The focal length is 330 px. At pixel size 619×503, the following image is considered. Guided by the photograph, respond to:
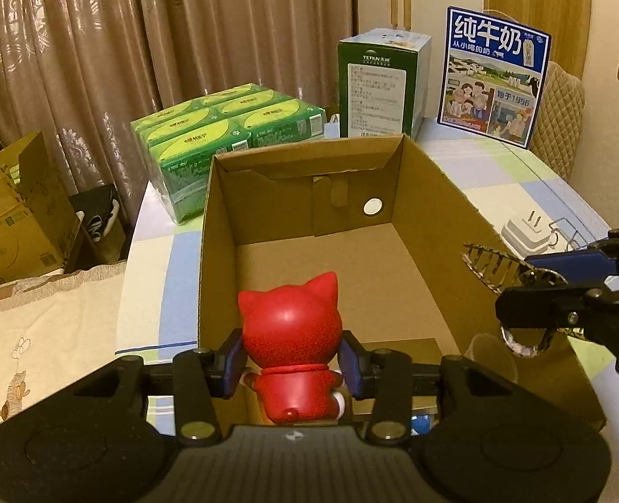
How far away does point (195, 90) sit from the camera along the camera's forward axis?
1220 mm

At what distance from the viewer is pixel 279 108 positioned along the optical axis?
1.589ft

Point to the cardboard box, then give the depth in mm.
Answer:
[433,189], 300 mm

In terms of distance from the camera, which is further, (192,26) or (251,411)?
(192,26)

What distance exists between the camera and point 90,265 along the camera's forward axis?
1064mm

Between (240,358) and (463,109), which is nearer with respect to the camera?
(240,358)

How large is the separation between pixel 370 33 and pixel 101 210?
1.281 m

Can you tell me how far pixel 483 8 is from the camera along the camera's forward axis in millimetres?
519

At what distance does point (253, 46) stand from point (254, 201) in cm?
114.2

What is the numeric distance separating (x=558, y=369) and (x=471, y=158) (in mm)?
500

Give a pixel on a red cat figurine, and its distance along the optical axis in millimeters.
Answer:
(291, 329), 126 millimeters

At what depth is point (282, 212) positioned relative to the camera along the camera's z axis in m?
0.376

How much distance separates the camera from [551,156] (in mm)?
759

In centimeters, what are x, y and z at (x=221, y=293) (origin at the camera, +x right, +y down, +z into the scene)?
(-6.9, 3.3, 24.7)

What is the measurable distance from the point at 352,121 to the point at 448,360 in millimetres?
495

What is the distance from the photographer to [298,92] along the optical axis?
1334mm

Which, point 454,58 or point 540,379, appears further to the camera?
point 454,58

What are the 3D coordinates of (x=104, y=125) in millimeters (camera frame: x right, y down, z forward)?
(-921, -580, 1188)

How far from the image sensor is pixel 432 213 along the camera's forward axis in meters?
0.311
